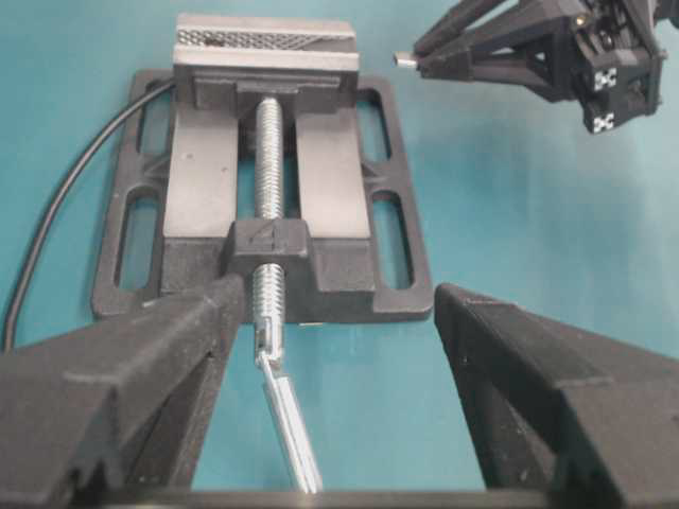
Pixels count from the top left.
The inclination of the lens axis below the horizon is 50°.
